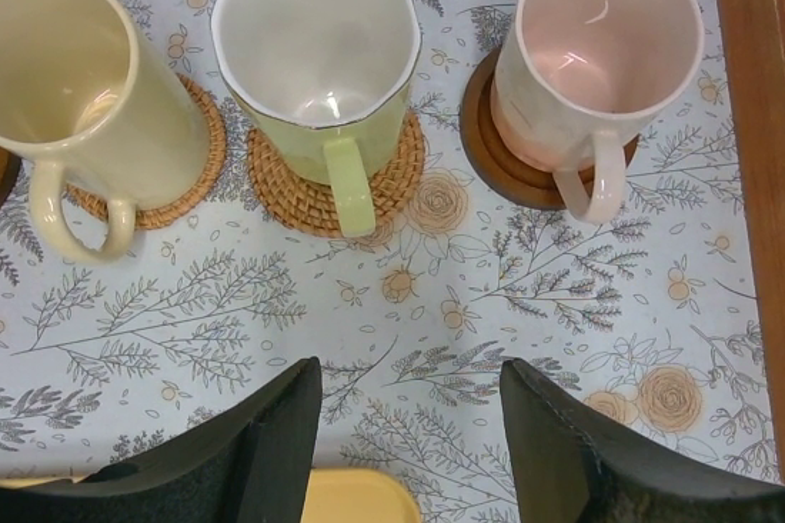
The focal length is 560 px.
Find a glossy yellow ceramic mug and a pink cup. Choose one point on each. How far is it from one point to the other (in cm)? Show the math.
Glossy yellow ceramic mug: pixel (57, 79), depth ≈ 28.8 cm
Pink cup: pixel (603, 47), depth ≈ 31.5 cm
Gap in the image plane ≈ 29.4 cm
Depth gap = 31.5 - 28.8 = 2.7 cm
Distance = √(gap in the image plane² + depth gap²) = √(29.4² + 2.7²) = 29.5 cm
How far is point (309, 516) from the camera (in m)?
0.311
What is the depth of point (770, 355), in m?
0.330
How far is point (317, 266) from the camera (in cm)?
33.1
